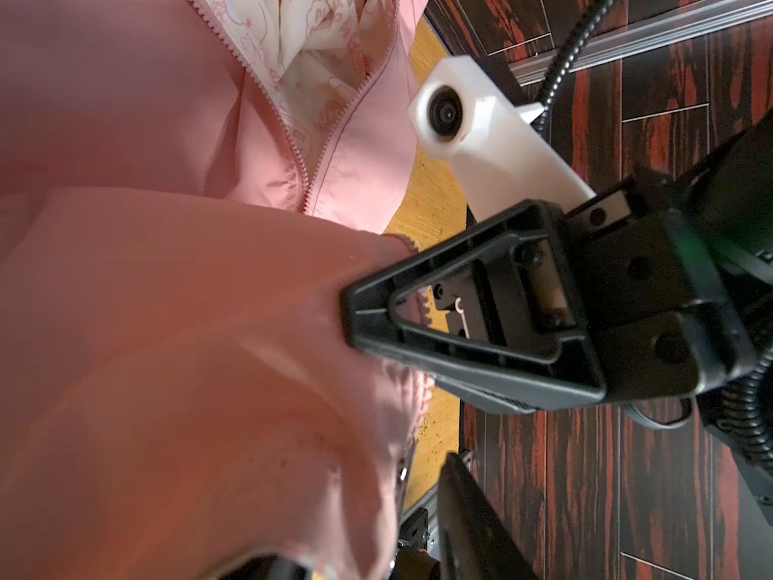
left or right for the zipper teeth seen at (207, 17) left
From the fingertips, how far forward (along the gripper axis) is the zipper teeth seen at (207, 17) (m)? 0.190
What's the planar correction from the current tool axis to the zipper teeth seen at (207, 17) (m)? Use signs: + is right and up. [-0.098, 0.125]
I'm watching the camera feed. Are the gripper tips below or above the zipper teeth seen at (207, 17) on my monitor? below
